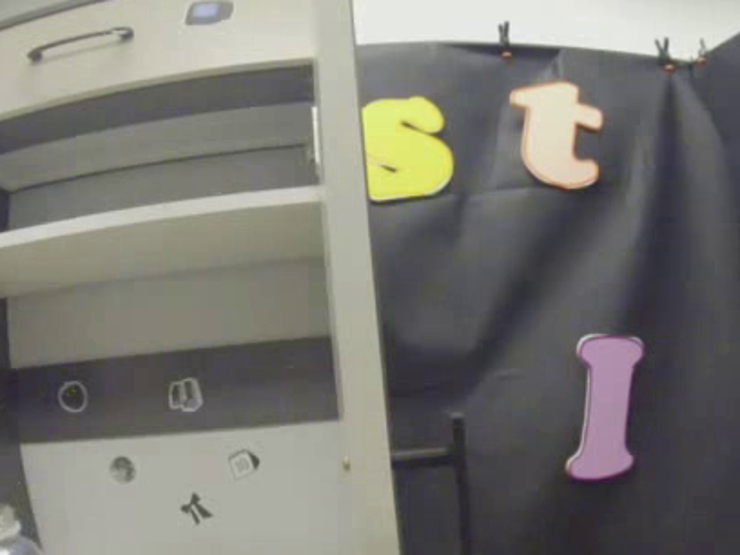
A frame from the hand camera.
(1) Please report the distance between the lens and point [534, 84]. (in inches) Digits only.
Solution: 44.5
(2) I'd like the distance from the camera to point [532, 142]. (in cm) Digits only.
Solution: 109.0
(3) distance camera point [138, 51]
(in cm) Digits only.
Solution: 50.8
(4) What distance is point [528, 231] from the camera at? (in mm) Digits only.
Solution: 1038
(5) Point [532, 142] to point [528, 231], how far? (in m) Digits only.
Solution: 0.217
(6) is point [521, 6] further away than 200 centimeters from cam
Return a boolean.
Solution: false
